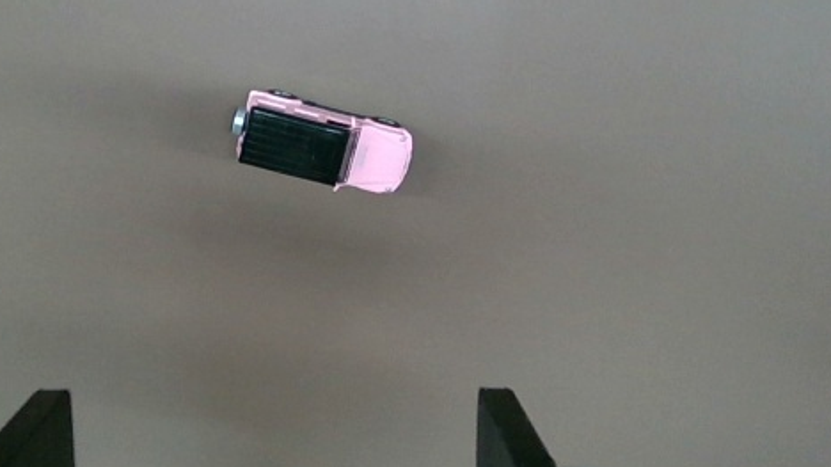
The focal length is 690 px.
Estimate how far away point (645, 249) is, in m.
0.54
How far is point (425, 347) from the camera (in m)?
0.56
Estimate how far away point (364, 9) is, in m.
0.50
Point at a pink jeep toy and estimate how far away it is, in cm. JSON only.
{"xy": [292, 135], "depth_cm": 47.4}
